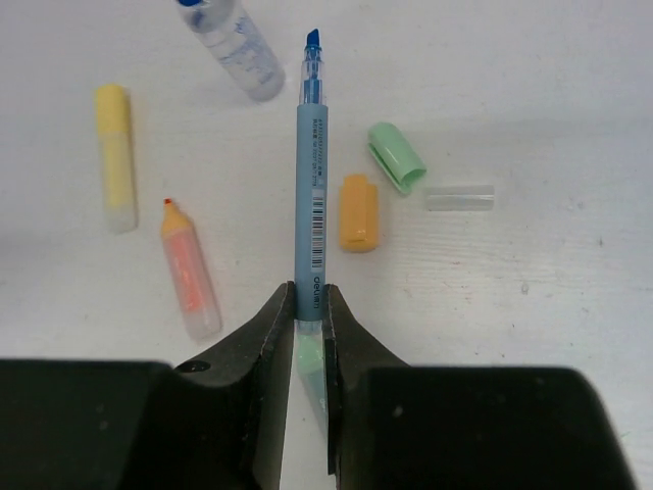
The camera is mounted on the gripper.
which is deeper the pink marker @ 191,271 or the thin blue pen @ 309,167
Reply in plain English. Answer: In terms of distance to the camera, between the pink marker @ 191,271 and the thin blue pen @ 309,167 the larger belongs to the pink marker.
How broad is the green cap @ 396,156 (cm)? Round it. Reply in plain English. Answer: Measured across, the green cap @ 396,156 comes to 2cm.
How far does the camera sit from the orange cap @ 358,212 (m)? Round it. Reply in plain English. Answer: The orange cap @ 358,212 is at a depth of 0.24m.
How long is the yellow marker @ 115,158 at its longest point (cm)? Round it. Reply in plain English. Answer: The maximum extent of the yellow marker @ 115,158 is roughly 12cm.
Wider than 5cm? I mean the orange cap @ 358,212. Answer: no
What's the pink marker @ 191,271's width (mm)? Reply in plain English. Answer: The width across the pink marker @ 191,271 works out to 24mm.
